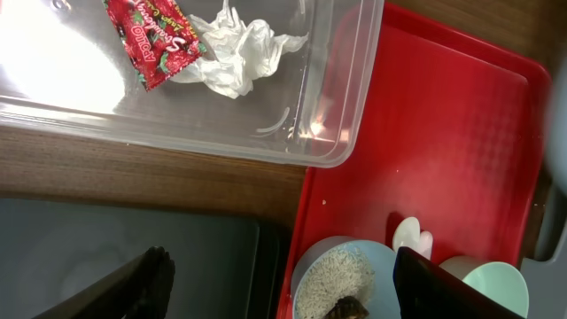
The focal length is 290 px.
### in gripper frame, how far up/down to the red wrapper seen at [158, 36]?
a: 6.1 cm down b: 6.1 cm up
b

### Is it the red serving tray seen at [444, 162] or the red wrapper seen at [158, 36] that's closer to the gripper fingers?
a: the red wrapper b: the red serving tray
a

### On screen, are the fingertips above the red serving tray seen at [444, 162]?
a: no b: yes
a

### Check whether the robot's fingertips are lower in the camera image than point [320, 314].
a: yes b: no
b

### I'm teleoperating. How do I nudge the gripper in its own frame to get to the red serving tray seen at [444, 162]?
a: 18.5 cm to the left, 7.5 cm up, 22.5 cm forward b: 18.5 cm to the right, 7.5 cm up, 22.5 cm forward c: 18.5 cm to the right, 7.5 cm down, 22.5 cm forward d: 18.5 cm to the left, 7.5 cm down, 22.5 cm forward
c

